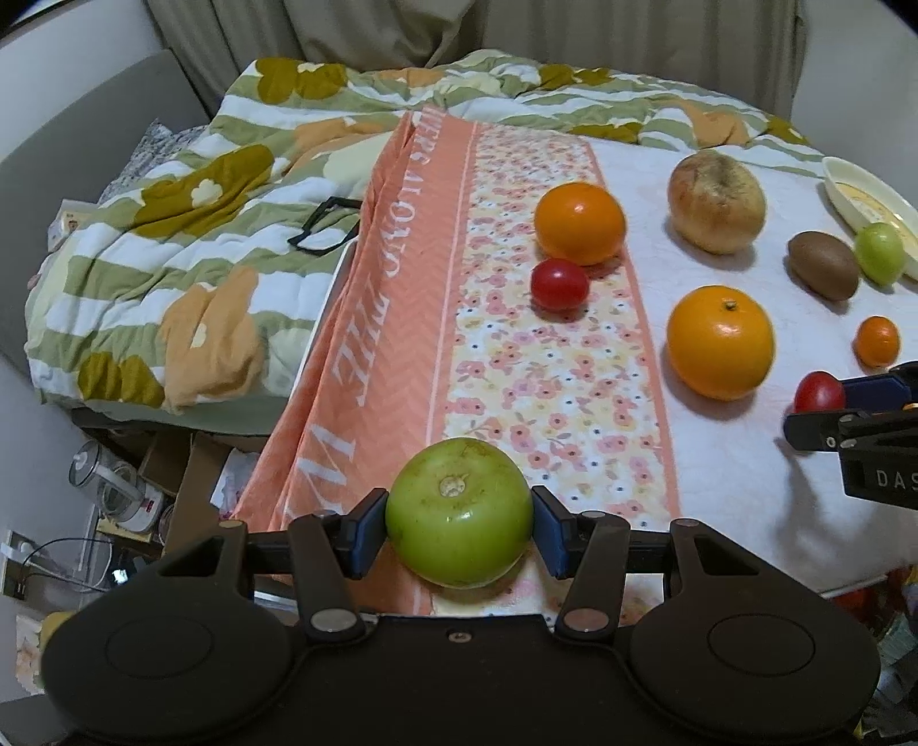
> Hmm, which would you say is smaller in real life, the red fruit at (559, 286) or the green fruit at (460, 503)?
1) the red fruit
2) the green fruit
1
> Relative to where the green fruit at (460, 503) is in the frame, is the red fruit at (559, 286) up or down?
1) up
2) down
1
> In comparison to the red fruit at (559, 286), how is the green fruit at (460, 503) placed relative to the camera: farther or closer?
1) farther
2) closer
2
> From the camera's viewpoint, does the green fruit at (460, 503) sit closer or farther than the peach floral cloth at (562, 392)?
1) closer
2) farther
1
